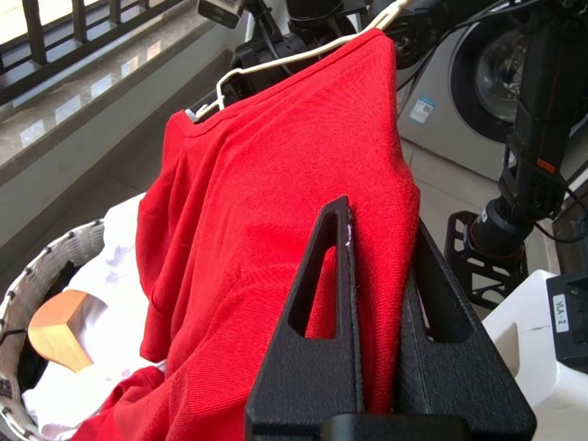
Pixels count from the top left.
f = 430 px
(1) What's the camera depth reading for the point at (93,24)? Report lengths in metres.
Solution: about 1.08 m
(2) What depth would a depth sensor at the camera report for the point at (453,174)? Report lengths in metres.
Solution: about 1.69 m
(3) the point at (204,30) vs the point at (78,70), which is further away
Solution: the point at (204,30)
